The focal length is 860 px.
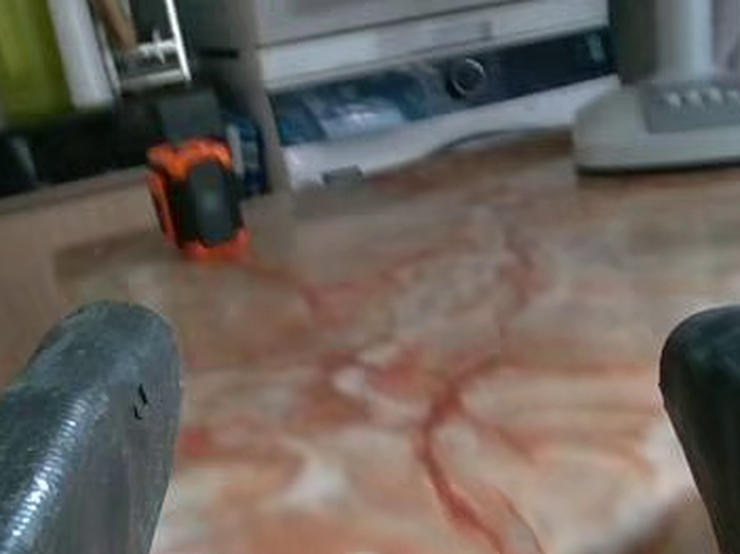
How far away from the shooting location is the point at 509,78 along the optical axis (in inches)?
37.64

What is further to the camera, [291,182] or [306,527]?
[291,182]

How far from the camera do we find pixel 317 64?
0.897 meters

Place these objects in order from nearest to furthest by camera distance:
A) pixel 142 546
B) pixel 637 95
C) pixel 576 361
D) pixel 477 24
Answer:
pixel 142 546, pixel 576 361, pixel 637 95, pixel 477 24

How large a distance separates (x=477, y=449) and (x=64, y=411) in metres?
0.284

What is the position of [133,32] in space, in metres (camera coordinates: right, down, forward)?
(-0.279, -0.286, 1.032)

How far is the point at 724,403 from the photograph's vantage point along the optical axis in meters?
0.087

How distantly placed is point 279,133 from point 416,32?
0.179 meters

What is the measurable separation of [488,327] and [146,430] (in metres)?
0.376

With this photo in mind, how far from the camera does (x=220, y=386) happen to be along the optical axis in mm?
434

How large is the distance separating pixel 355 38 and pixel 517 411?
0.620 meters

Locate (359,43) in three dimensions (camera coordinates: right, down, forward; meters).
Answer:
(-0.012, -0.239, 0.904)

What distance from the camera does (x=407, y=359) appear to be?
1.415 feet

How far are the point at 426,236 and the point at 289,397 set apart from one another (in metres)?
0.251

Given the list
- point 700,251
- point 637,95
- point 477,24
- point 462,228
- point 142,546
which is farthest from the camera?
point 477,24

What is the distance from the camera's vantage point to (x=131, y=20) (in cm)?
103.9

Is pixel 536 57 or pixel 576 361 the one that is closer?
pixel 576 361

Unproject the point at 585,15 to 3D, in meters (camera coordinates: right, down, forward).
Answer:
(0.236, -0.286, 0.965)

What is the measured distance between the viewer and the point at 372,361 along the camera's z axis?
438mm

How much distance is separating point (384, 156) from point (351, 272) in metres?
0.318

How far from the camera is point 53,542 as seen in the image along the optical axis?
0.063 meters

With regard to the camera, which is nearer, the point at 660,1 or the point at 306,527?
the point at 306,527

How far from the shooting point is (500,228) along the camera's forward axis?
62.6 cm
